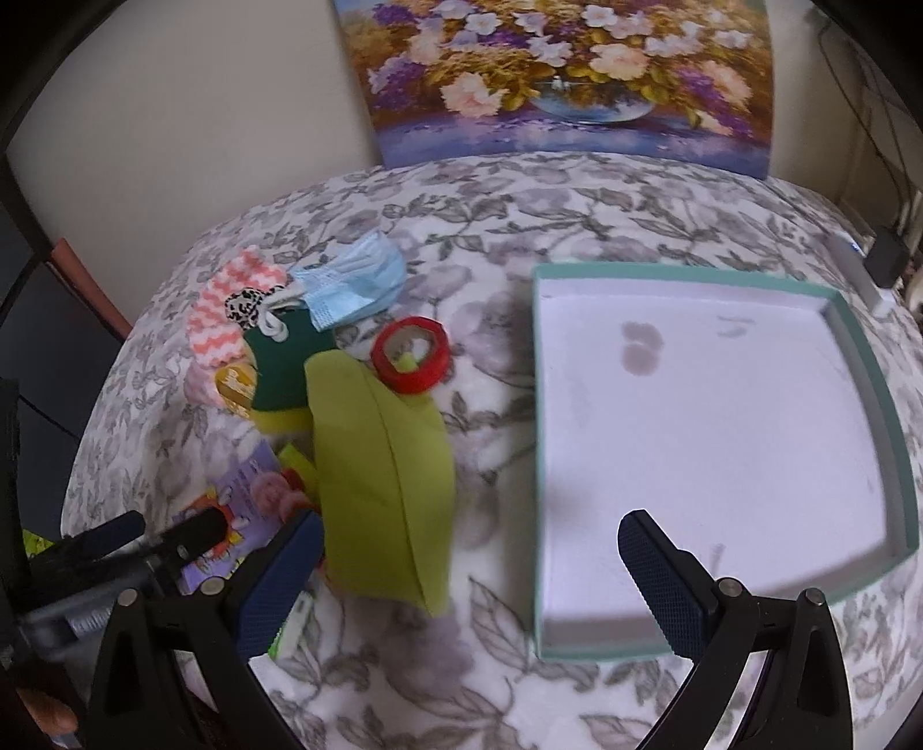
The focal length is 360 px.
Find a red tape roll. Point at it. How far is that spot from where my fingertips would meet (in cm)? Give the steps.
Where the fingertips would meet: pixel (470, 504), depth ≈ 12.9 cm
Red tape roll: pixel (396, 334), depth ≈ 24.5 cm
Forward = object depth - fingertip depth = 24.5 - 12.9 = 11.6 cm
Right of the fingertips ≈ -5.2 cm
Down from the fingertips ≈ -8.7 cm
Straight-line distance = √(forward² + right² + down²) = √(11.6² + (-5.2)² + (-8.7)²) = 15.4 cm
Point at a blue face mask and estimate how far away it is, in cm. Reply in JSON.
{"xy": [363, 280], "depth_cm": 22.7}
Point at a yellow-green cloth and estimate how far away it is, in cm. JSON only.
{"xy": [382, 454], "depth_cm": 15.8}
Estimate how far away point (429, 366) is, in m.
0.222
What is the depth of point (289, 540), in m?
0.082
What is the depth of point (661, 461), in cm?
17.6
